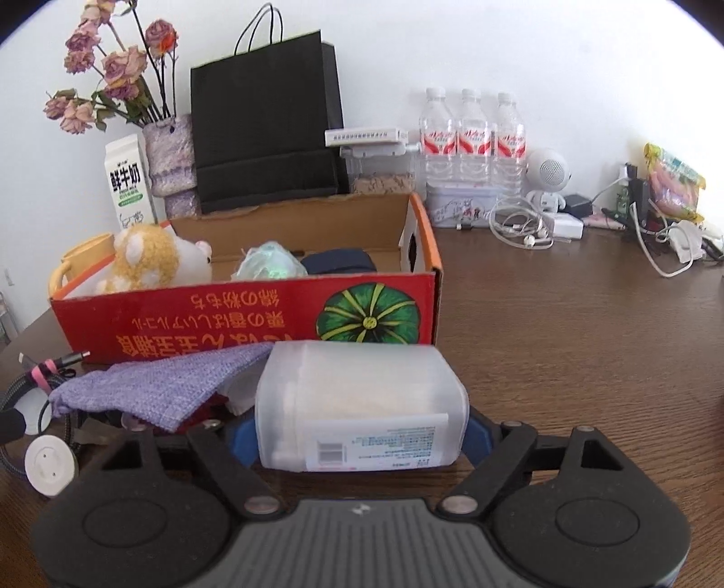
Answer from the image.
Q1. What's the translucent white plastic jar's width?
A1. 2.9 in

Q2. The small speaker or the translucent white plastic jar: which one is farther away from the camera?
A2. The small speaker

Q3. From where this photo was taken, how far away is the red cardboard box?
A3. 7.7 in

